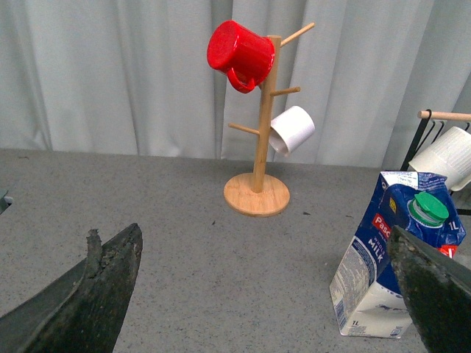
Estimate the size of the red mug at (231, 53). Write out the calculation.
Physical span ≈ 9.2 cm
Opposite edges: (209, 42), (269, 72)
Apparent span = √((269 − 209)² + (72 − 42)²) = 67 px
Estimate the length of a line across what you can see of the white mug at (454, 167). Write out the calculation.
Physical span ≈ 9.5 cm
Opposite edges: (434, 142), (466, 183)
Apparent span = √((466 − 434)² + (183 − 142)²) = 52 px
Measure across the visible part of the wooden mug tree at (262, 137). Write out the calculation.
Physical span ≈ 29.1 cm
Opposite edges: (251, 215), (277, 36)
Apparent span = √((277 − 251)² + (215 − 36)²) = 181 px
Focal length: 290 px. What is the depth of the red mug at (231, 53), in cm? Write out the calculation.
Depth = focal length × physical span ÷ apparent span = 290 × 9.2 ÷ 67 = 39.8 cm
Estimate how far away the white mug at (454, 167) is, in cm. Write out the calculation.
Depth = focal length × physical span ÷ apparent span = 290 × 9.5 ÷ 52 = 53.0 cm
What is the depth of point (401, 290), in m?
0.091
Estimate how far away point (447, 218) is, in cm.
26.1
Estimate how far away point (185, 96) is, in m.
0.609
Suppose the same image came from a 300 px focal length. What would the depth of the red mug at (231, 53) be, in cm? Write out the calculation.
Depth = focal length × physical span ÷ apparent span = 300 × 9.2 ÷ 67 = 41.2 cm
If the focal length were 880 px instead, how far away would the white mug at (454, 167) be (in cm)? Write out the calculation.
Depth = focal length × physical span ÷ apparent span = 880 × 9.5 ÷ 52 = 160.8 cm
